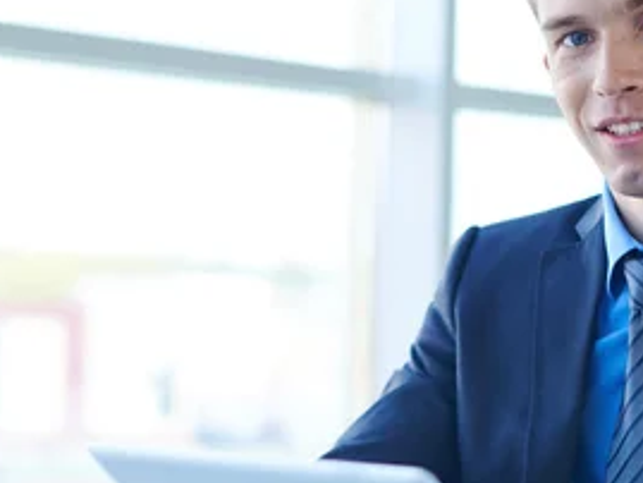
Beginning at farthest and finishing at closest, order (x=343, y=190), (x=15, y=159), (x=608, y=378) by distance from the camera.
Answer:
1. (x=343, y=190)
2. (x=15, y=159)
3. (x=608, y=378)

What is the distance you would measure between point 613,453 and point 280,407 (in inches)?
95.3

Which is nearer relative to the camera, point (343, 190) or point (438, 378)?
point (438, 378)

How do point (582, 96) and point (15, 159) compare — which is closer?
point (582, 96)

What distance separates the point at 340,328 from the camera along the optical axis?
14.0 feet

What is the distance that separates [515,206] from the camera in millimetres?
4481

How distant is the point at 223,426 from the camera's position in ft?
13.3

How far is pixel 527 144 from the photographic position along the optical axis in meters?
4.50

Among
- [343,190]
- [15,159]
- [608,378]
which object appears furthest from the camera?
[343,190]

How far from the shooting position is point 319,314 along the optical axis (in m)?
4.23

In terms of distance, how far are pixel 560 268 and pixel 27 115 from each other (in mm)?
1924

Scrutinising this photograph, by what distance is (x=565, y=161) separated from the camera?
457cm

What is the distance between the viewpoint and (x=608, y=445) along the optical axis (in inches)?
74.0

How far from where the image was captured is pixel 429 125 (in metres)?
4.12

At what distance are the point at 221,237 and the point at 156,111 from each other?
0.37 metres

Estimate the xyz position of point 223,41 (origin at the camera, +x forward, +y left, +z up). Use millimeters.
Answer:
(3857, 246, 500)

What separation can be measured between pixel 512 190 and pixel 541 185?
0.40 feet

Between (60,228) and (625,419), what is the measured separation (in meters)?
2.18

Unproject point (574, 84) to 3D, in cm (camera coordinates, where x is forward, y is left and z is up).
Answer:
(196, -32, 20)

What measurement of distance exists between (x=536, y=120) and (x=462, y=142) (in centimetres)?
29

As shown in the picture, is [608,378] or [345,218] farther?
[345,218]

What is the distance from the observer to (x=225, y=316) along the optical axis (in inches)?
158

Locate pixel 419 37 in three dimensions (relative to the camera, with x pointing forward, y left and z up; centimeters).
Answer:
(415, -26, 55)
